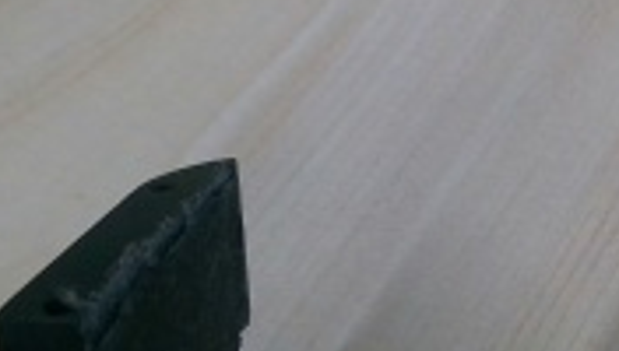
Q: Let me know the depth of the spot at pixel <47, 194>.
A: About 15.2 cm
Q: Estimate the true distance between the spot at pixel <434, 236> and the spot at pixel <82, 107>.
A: About 7.3 cm
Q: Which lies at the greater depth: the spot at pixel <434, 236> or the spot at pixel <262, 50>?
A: The spot at pixel <262, 50>
